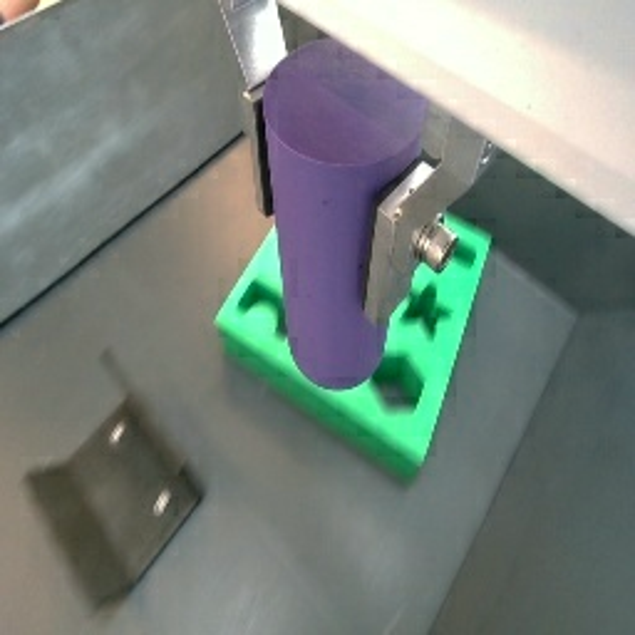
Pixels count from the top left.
**Question:** Distance of point <365, 189> relative to point <164, 437> (metres)?
**Answer:** ~0.289 m.

**Question:** How far away does point <626, 296> sit from the point where this was shot (metres)?
**Answer:** ~0.423 m.

**Question:** Pick the farther one: point <365, 189> or point <164, 437>.
**Answer:** Point <164, 437>.

**Question:** So how far away from us is point <102, 519> in this picture (metres)?
**Answer:** ~0.358 m.

**Question:** Give me the depth of point <328, 50>. Answer in metres.
**Answer:** ~0.128 m.

**Question:** Looking at this photo, is point <497, 358> or point <432, 189> farther from where the picture was taken?
**Answer:** Point <497, 358>.

**Question:** From point <497, 358>, how far is point <432, 189> (metres)?
**Answer:** ~0.389 m.

